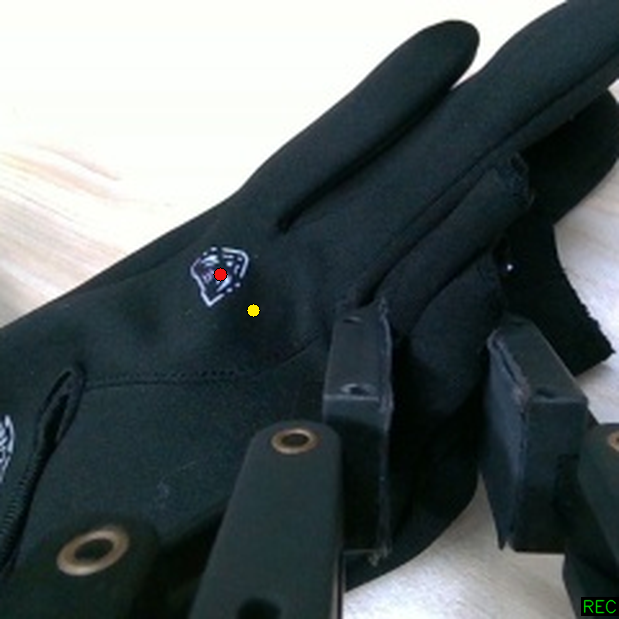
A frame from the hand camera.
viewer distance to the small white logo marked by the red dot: 12 centimeters
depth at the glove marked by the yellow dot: 11 centimeters
